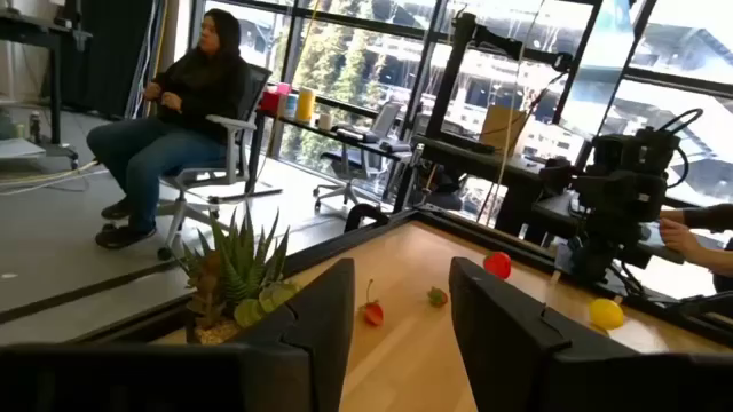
Q: what depth is the spot at (588,247) at
Use meters.
A: The depth is 0.70 meters.
Q: Give me the depth of the spot at (528,308). Use meters.
A: Approximately 0.07 meters.
Q: How far away does the spot at (360,117) sit from the point where this was shot? Use meters.
A: I'd estimate 3.41 meters.
Q: Is the spot at (221,174) in excess of 1 meter from the lens?
A: yes
Q: What depth does the camera see the spot at (351,49) at? Use meters.
A: Estimated at 3.36 meters.
